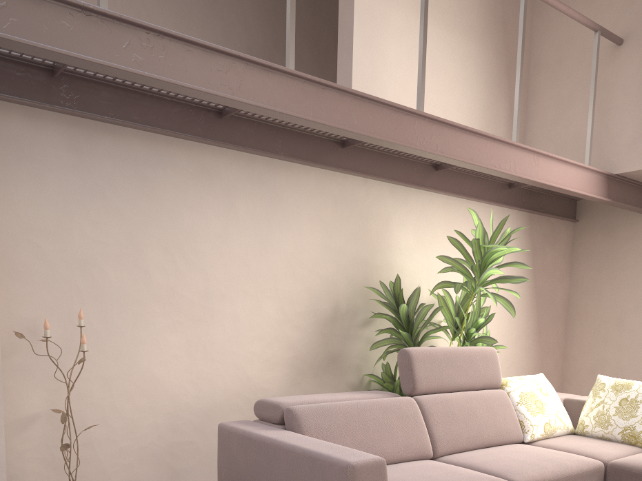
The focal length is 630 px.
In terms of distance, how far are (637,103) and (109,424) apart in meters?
4.29

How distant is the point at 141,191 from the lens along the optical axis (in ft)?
11.4

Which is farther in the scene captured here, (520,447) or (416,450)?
(520,447)

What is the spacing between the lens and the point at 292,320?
3951mm

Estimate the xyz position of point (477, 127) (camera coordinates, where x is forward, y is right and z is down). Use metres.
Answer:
(5.28, 1.24, -0.87)

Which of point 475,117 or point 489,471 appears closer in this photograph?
point 489,471

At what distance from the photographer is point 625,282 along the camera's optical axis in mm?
5423

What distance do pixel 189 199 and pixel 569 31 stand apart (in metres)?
3.55

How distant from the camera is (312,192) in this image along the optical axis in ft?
13.5

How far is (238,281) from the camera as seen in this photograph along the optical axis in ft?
12.3

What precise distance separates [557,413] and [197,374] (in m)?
2.21

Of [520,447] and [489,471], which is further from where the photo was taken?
[520,447]

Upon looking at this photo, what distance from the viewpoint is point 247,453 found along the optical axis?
262 centimetres

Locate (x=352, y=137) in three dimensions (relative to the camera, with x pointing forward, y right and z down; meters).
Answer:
(3.48, 0.17, -0.51)

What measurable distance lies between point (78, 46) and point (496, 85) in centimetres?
367

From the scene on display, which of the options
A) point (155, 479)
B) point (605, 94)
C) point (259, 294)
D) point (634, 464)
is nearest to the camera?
point (634, 464)

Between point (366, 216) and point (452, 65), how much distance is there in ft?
4.91

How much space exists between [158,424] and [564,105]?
4.07 metres

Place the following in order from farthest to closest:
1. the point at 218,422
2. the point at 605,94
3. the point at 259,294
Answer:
the point at 605,94 > the point at 259,294 > the point at 218,422

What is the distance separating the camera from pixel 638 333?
5246 mm

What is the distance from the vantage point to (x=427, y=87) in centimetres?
495

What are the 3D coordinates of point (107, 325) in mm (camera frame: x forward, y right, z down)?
(3263, -1106, 436)

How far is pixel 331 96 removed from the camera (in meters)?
3.36
